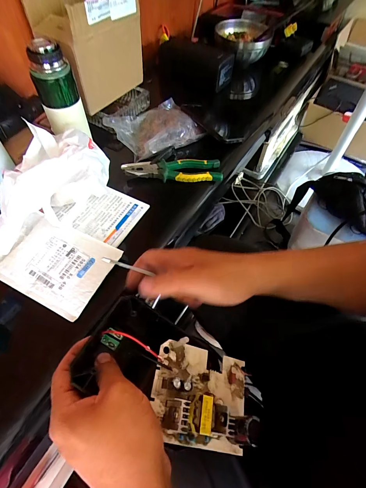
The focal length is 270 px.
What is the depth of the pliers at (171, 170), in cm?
54.8
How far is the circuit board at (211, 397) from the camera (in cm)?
24.8
